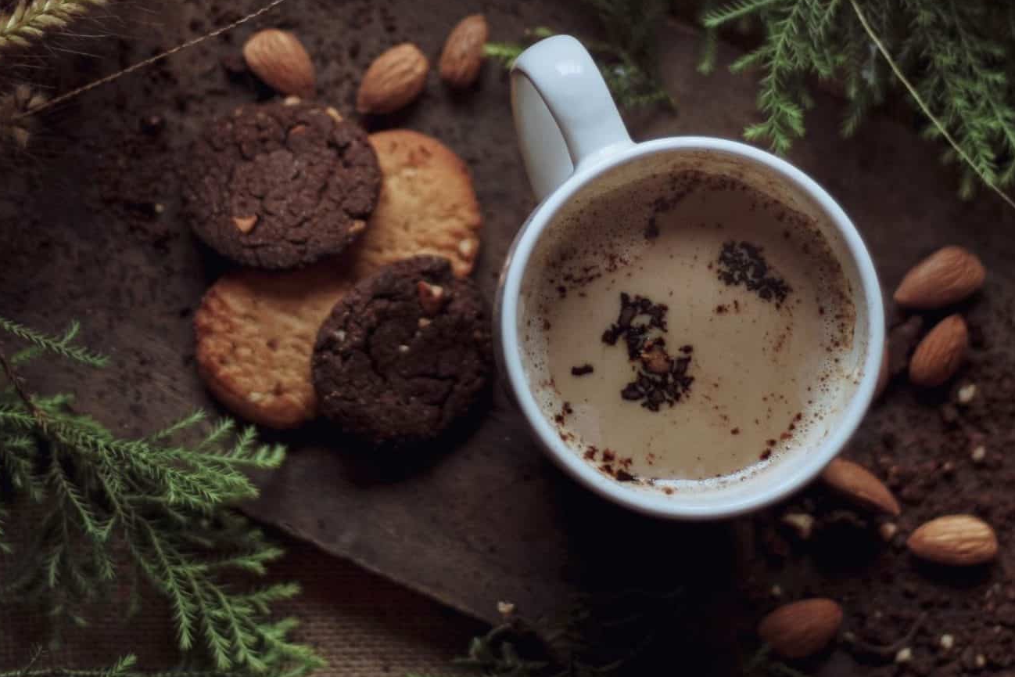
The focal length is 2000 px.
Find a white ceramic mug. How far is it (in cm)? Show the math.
Pixel: (608, 153)
Edge pixels: (524, 52), (803, 484)
Size in the image = √((803 − 524)² + (484 − 52)²) = 514 px
Real size ≈ 11.8 cm
Distance = focal length × real size / size in the image = 2000 × 11.8 / 514 = 45.9 cm
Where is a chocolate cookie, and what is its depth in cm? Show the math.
Pixel: (281, 185)
Edge pixels: (186, 197), (381, 171)
Size in the image = √((381 − 186)² + (197 − 171)²) = 197 px
Real size ≈ 5.0 cm
Distance = focal length × real size / size in the image = 2000 × 5.0 / 197 = 50.8 cm
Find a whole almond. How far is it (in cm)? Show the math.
Pixel: (801, 627)
Edge pixels: (763, 640), (841, 613)
Size in the image = √((841 − 763)² + (640 − 613)²) = 83 px
Real size ≈ 2.1 cm
Distance = focal length × real size / size in the image = 2000 × 2.1 / 83 = 50.6 cm
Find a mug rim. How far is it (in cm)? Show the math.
Pixel: (740, 489)
Edge pixels: (517, 238), (849, 438)
Size in the image = √((849 − 517)² + (438 − 238)²) = 388 px
Real size ≈ 8.9 cm
Distance = focal length × real size / size in the image = 2000 × 8.9 / 388 = 45.9 cm
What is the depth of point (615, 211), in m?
0.48
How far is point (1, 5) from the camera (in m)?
0.48
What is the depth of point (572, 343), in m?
0.48
